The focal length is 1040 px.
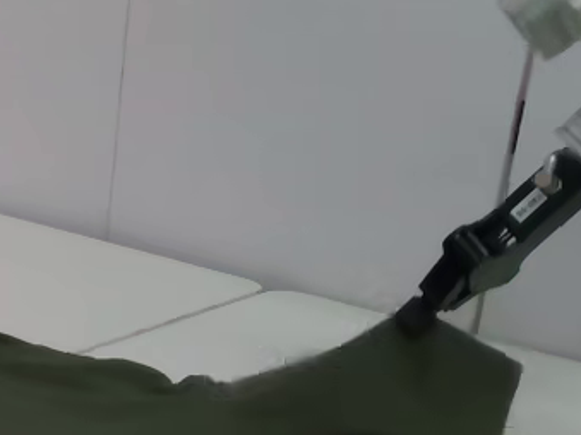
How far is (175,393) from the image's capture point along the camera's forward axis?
58.3 cm

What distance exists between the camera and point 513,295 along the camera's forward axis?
2.782 ft

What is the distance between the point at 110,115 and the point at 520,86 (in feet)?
1.236

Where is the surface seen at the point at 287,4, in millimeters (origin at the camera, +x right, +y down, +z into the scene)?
(-3, -180, 902)

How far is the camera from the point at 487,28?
0.838m

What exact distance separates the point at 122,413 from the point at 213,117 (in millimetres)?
436

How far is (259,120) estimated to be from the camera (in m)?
0.922

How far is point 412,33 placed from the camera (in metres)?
0.862

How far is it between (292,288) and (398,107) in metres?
0.184

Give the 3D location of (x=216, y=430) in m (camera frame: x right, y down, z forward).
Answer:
(-0.038, 0.110, 0.529)

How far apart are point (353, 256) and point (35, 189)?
331mm

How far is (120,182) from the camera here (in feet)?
3.222

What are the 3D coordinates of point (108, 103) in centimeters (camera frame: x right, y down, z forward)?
(-16.9, -10.6, 98.0)

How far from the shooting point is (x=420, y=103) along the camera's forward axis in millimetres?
864

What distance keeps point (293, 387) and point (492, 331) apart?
0.308 meters

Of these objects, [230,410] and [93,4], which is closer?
[230,410]

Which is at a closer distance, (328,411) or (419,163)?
(328,411)

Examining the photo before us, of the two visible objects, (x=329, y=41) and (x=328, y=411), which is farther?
(x=329, y=41)

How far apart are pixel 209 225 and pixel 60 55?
0.713 feet

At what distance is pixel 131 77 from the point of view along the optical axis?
38.12 inches

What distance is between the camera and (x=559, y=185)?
1.881 ft
